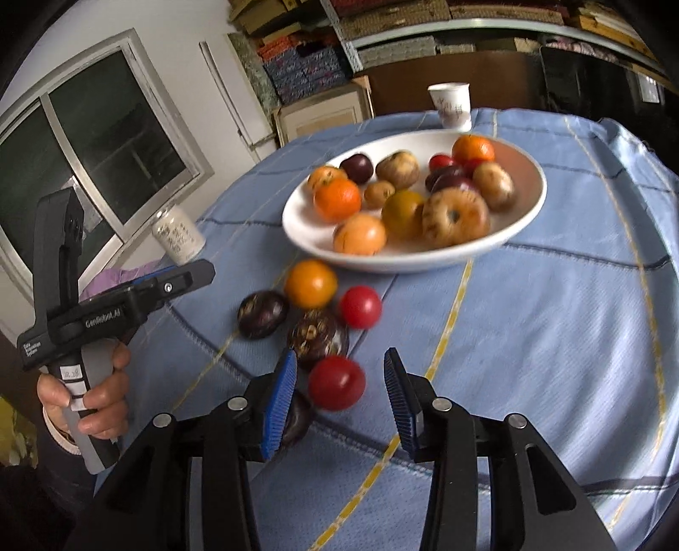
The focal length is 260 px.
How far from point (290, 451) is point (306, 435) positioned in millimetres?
14

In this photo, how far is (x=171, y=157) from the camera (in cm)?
108.5

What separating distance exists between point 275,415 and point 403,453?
0.244 ft

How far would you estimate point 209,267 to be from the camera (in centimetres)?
16.7

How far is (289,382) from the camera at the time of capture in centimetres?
10.3

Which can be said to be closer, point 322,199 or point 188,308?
point 322,199

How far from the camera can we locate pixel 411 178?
0.24 metres

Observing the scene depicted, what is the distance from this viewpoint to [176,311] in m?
0.28

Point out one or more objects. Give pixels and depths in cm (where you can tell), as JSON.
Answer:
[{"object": "white plate", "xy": [306, 237]}, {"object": "dark purple fruit", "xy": [262, 314], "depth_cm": 19.1}, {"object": "orange fruit", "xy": [311, 283], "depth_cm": 17.5}]

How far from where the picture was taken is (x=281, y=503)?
0.11m

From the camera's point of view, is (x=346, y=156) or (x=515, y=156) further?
(x=346, y=156)

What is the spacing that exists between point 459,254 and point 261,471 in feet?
0.57

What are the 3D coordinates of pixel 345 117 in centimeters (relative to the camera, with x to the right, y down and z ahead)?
(2.3, -90.9, 116.5)

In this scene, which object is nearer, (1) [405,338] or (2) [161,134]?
(1) [405,338]

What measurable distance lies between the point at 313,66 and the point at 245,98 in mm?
458

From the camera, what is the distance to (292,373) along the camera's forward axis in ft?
0.36

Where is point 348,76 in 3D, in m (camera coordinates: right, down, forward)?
(0.038, -1.183, 1.092)

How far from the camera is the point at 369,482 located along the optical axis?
10.6 centimetres
